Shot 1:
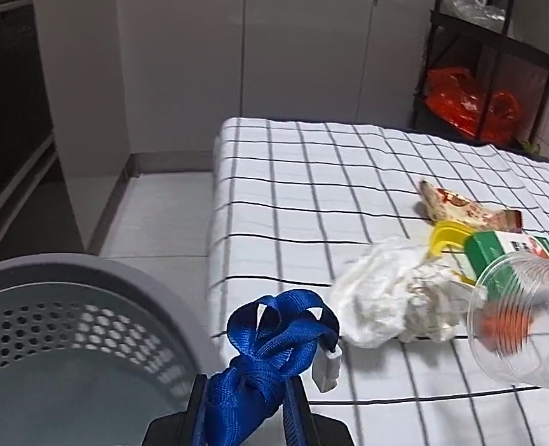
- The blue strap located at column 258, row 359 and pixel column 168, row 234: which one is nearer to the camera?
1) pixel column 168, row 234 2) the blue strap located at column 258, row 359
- 2
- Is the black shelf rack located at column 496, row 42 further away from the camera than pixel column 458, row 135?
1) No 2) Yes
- 1
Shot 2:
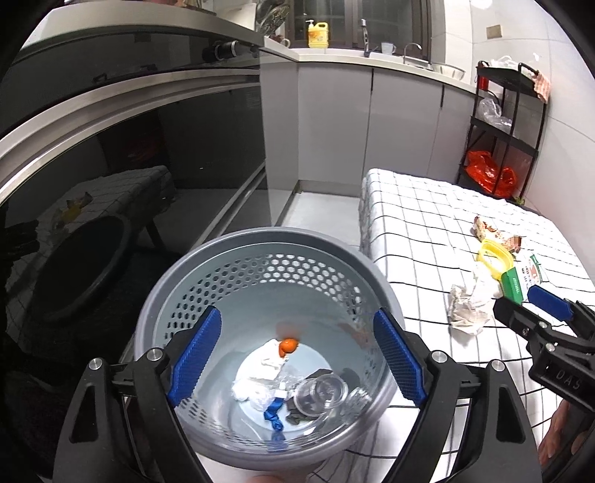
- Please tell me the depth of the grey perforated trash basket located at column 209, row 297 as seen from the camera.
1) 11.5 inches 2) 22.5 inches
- 1
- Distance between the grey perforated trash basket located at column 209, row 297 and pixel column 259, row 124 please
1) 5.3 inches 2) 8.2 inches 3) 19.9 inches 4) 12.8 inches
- 3
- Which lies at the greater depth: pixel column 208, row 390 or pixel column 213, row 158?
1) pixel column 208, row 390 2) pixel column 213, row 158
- 2
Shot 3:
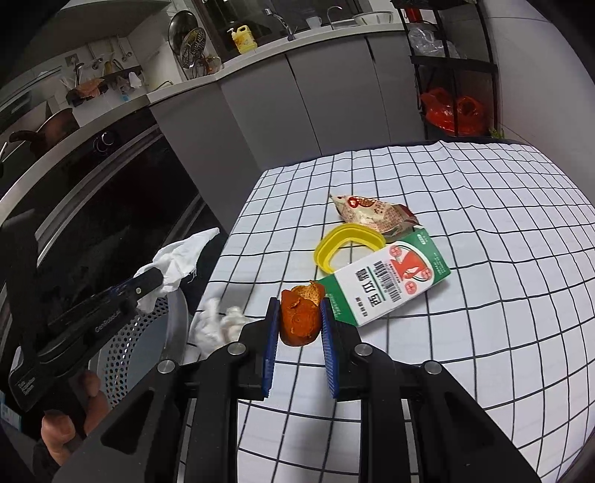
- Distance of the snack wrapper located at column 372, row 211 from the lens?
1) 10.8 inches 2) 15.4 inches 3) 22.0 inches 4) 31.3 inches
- 1
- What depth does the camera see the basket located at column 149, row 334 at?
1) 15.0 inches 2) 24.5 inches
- 1
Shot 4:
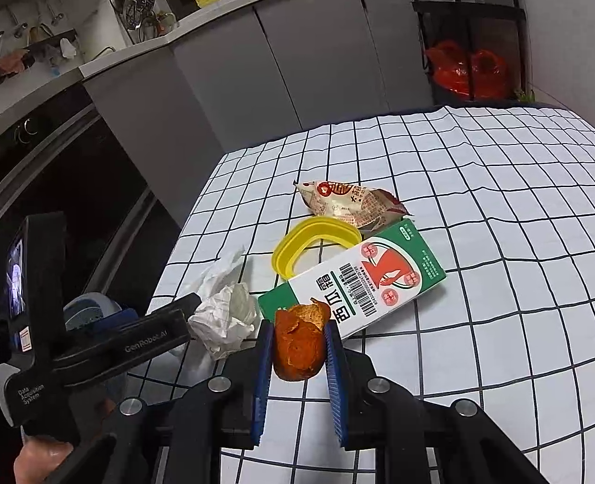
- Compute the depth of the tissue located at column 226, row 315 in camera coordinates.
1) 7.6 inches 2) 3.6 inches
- 1
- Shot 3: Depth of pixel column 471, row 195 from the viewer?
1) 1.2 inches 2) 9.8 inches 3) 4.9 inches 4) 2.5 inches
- 2
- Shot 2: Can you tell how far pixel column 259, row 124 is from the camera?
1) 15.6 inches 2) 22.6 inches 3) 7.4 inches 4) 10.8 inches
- 2
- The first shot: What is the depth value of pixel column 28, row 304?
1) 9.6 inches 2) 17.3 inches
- 1
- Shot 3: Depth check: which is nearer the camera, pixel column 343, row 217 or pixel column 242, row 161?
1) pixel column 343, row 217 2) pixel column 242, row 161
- 1
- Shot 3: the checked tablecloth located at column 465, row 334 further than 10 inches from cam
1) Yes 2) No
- 2
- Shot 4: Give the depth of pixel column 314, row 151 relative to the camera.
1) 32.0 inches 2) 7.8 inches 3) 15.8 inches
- 3
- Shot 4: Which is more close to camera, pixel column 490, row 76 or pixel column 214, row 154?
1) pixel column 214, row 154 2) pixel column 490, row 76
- 2
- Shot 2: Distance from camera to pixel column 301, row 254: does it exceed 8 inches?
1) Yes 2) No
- 1
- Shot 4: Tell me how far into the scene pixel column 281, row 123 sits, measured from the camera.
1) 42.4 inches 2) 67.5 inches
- 1
